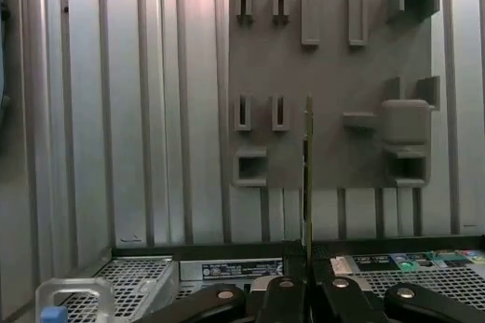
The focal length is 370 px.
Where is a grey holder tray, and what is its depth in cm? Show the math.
Pixel: (341, 39)
Edges: (229, 81), (438, 82)
Size in pixels = √((438 − 229)² + (82 − 81)²) = 209 px
Actual size ≈ 20.0 cm
Depth = focal length × actual size / size in pixels = 370 × 20.0 / 209 = 35.4 cm
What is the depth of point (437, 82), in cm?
33.8
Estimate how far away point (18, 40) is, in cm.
37.2
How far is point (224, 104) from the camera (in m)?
0.378
